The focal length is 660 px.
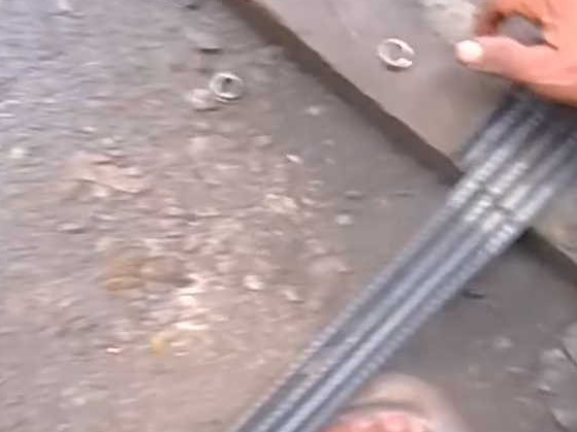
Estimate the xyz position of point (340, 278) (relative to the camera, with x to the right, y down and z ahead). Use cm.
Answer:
(3.9, 4.7, 49.2)

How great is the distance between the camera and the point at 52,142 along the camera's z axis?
49.3 cm

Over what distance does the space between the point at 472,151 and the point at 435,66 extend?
0.066 meters

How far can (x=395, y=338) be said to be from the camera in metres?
0.444

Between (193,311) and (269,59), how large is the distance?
0.203 meters

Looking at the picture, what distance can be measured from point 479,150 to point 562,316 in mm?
173

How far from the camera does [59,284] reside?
49.3cm

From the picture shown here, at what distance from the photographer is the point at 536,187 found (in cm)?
46.4

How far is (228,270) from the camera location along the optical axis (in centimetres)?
49.5

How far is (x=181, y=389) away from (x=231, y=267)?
0.097 metres

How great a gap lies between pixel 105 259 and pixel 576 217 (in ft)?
1.142

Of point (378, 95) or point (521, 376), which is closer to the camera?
point (378, 95)

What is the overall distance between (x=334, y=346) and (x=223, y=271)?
0.108 meters

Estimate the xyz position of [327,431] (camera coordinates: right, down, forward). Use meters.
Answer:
(0.028, 0.154, 0.471)

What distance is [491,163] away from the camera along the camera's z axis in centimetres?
46.0

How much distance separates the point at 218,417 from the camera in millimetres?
488

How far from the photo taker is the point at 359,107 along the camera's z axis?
1.637 feet

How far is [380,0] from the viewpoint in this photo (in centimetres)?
46.5

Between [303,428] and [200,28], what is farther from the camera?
[200,28]

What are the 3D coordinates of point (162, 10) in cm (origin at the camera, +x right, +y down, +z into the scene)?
(-9.8, -16.0, 50.5)
